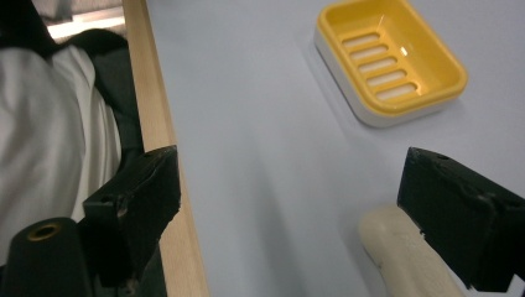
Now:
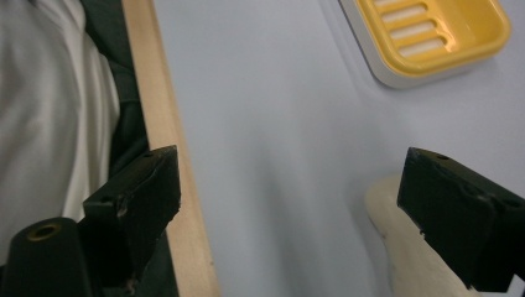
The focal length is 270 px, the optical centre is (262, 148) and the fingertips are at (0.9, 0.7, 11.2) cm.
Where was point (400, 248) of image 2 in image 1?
[396, 276]
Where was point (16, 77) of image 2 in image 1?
[28, 125]
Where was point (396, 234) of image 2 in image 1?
[391, 262]
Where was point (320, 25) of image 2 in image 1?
[306, 77]
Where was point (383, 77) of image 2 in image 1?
[365, 117]
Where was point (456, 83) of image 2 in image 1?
[431, 122]
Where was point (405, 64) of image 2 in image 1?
[382, 106]
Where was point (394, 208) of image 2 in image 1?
[386, 237]
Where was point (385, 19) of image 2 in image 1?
[362, 69]
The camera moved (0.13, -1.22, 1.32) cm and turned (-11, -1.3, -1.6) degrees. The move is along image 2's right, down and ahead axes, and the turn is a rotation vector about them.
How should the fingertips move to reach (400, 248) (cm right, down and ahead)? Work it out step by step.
Match in image 1: (396, 276)
Lens distortion: small
Corrected for the turn = (396, 276) rotated by (11, 1.3, 1.6) degrees = (391, 222)
Disparity in y = 222 − 248 = -26 px
Pixels from centre = 222 − 148 = 74 px
Depth = (focal length × move down − pixels from centre × move ahead) ÷ disparity = (270 × (-1.22) − 74 × 1.32) ÷ (-26) = (-329.4 − 97.68) ÷ (-26) = -427.08 ÷ (-26) = 16.4 cm
Right of the camera ≈ 8.5 cm
Down from the camera ≈ 6.2 cm
Offset = (right, down, depth) − fingertips = (8.5, 6.2, 16.4) − (0.9, 0.7, 11.2) = (7.6, 5.5, 5.2) cm
Would the fingertips close on that exact spot? no
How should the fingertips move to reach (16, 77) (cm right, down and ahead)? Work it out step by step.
Match in image 1: (28, 125)
Lens distortion: small, but the parallax is too slight for a reliable depth
Estimated depth ≈ 21.7 cm
Right of the camera ≈ -19.9 cm
Down from the camera ≈ -5.8 cm
Offset = (right, down, depth) − fingertips = (-19.9, -5.8, 21.7) − (0.9, 0.7, 11.2) = (-20.8, -6.5, 10.5) cm
Would the fingertips close on that exact spot? no
